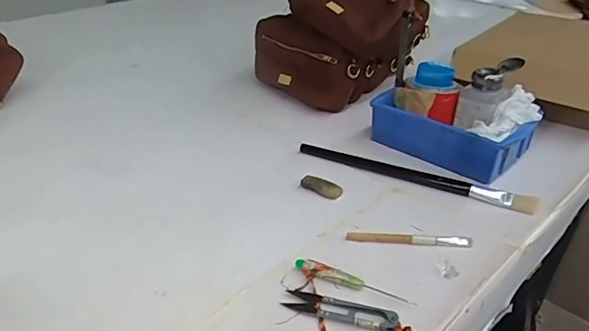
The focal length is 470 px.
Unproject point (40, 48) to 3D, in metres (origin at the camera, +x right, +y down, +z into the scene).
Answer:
(-0.455, -0.209, 0.845)

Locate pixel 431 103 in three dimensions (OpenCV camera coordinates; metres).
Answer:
(0.189, -0.086, 0.649)

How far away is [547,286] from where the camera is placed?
91.0cm

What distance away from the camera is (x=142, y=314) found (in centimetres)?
42.5

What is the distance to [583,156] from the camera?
69.6 centimetres

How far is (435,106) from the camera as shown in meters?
0.65

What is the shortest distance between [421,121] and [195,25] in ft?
1.66

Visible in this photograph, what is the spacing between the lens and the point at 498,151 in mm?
569

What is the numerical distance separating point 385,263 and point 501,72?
0.35m

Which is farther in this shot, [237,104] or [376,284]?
[237,104]

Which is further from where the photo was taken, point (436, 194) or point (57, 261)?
point (436, 194)

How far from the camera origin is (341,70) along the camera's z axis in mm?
760

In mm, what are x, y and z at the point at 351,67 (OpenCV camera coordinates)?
(91, -156, 751)

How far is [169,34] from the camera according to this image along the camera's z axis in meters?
0.90

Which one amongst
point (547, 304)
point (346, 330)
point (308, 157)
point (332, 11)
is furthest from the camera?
point (547, 304)

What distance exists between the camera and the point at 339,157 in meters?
0.64

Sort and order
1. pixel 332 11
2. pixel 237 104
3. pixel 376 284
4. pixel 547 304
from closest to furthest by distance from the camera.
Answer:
pixel 376 284, pixel 332 11, pixel 237 104, pixel 547 304

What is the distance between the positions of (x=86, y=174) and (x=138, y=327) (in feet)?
0.96

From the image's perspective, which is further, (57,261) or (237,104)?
(237,104)

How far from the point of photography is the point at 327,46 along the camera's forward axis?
767 mm

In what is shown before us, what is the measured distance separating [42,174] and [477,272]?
0.55 metres

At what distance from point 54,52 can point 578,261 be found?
39.99 inches

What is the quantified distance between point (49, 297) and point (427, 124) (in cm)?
47.4
